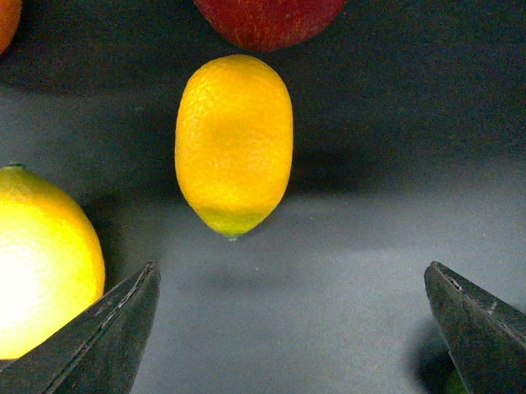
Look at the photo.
How far ahead, along the approach direction, is the bright yellow fruit at (40, 263) from the gripper fingers?
Answer:
1.9 centimetres
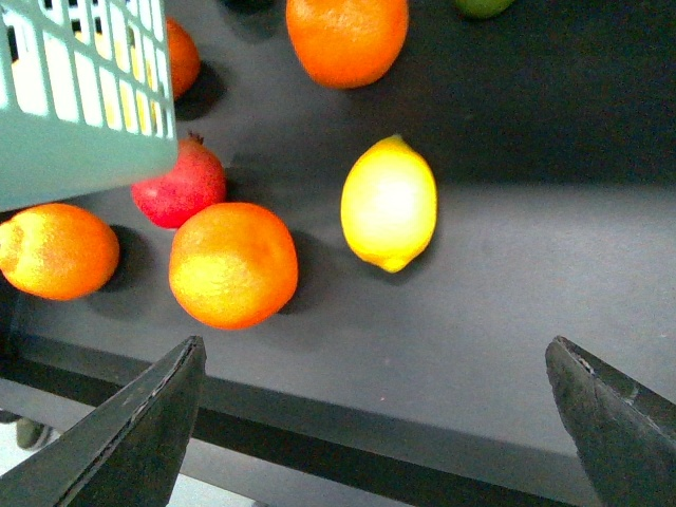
How far ahead, along the approach direction, is the red pomegranate from the gripper fingers?
A) 11.4 centimetres B) 5.5 centimetres C) 49.4 centimetres D) 23.7 centimetres
Answer:
D
